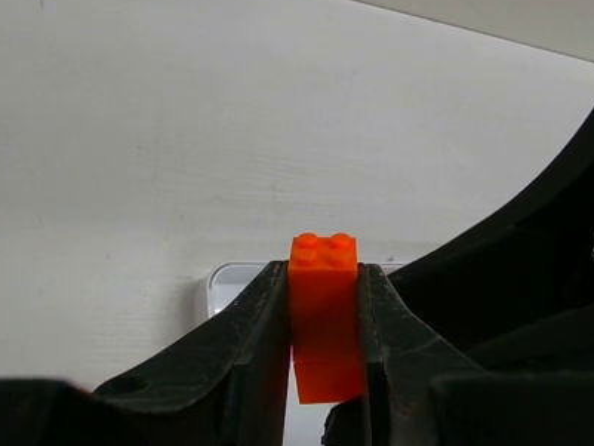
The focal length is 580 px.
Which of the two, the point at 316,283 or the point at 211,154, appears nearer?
the point at 316,283

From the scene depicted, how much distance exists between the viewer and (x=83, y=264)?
0.38 meters

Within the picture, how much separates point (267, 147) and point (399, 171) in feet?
0.40

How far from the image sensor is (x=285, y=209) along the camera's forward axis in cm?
45.0

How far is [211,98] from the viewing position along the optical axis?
0.46 m

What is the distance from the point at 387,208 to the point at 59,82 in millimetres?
266

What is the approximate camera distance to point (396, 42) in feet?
1.81

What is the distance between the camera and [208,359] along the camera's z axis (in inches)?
3.43

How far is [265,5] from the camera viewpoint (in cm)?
50.4

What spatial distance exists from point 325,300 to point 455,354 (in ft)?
0.17

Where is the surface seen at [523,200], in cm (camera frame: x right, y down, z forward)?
(7.0, -0.7, 17.4)

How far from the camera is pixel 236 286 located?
411 mm

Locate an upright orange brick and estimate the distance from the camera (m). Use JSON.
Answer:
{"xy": [325, 319], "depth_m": 0.137}

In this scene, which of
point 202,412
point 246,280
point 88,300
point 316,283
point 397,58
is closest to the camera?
point 202,412

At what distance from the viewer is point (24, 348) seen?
1.171ft

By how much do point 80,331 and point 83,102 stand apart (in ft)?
0.52

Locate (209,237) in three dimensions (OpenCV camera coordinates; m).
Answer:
(-0.062, 0.010, 0.421)

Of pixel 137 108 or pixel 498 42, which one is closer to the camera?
pixel 137 108
